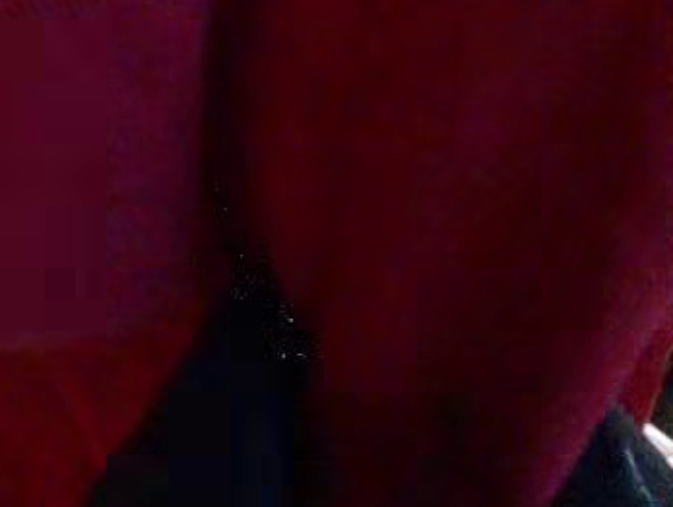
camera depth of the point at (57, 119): 0.063m
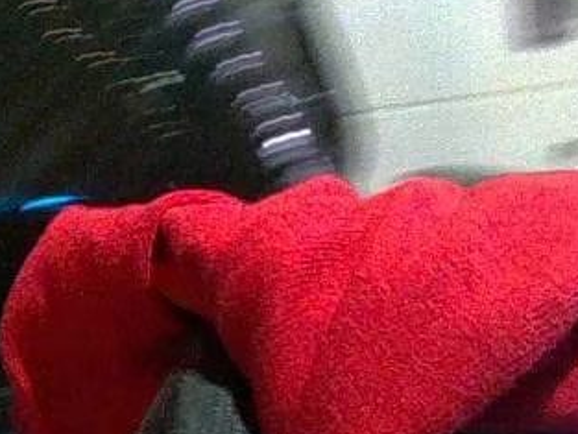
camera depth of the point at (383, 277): 0.066m
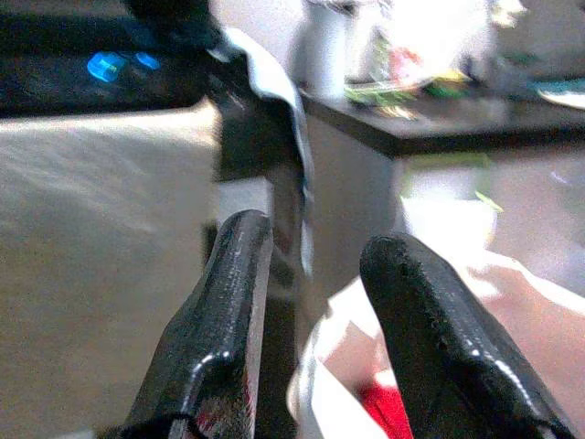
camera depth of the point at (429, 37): 1.043m
